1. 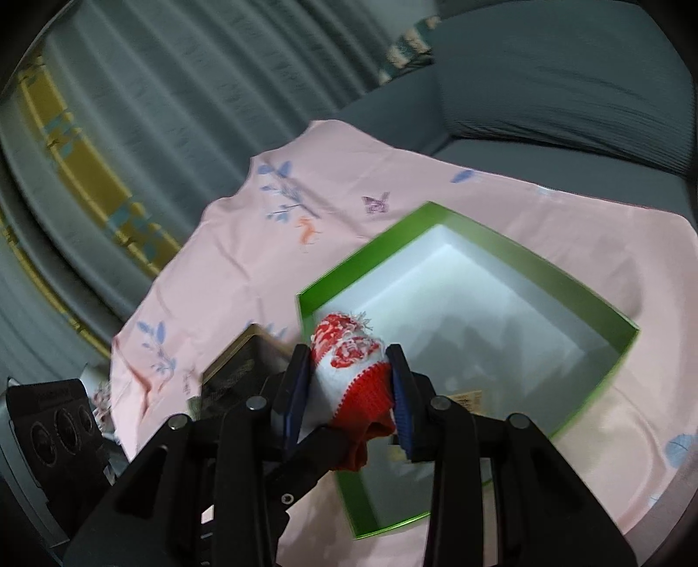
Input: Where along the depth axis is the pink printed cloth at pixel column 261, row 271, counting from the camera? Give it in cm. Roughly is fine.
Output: 58 cm
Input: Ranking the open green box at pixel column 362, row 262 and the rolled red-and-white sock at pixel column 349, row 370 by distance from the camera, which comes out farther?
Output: the open green box
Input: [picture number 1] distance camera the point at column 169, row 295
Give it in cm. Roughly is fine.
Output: 60 cm
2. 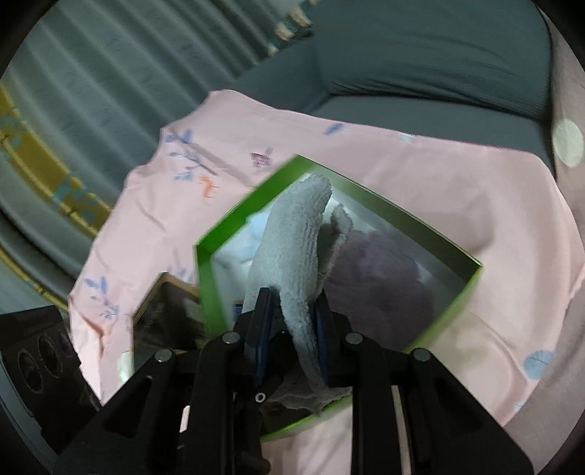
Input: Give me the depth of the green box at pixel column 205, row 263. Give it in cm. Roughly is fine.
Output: 29 cm
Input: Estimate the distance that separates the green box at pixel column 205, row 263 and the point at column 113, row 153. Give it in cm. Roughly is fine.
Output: 92 cm
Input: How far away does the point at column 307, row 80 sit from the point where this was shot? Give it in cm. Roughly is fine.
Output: 57 cm
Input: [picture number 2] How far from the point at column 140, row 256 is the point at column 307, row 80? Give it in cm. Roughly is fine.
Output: 73 cm
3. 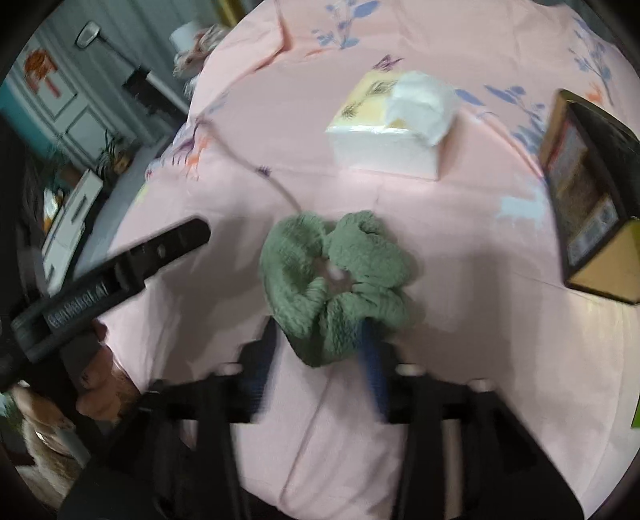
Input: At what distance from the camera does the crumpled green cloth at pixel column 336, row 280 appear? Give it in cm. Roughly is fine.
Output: 16 cm
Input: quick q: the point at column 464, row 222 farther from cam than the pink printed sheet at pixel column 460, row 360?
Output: yes
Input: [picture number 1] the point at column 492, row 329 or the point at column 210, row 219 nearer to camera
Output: the point at column 492, row 329
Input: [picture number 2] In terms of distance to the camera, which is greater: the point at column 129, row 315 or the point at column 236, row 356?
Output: the point at column 129, row 315
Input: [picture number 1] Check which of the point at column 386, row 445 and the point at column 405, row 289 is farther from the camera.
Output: the point at column 405, row 289
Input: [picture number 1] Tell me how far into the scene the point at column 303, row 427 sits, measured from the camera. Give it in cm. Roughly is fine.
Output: 10 cm
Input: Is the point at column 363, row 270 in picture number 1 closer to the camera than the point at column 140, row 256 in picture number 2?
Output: yes
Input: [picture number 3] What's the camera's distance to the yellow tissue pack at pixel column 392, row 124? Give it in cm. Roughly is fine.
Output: 15 cm
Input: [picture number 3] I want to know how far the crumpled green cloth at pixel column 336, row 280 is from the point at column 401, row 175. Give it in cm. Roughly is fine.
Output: 10 cm
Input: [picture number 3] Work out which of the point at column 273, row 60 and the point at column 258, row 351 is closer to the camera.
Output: the point at column 258, row 351
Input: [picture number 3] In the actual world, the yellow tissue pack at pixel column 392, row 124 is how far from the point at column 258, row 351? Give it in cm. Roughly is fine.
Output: 16 cm
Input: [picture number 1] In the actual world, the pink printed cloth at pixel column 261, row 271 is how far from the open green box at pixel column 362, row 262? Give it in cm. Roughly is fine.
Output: 34 cm
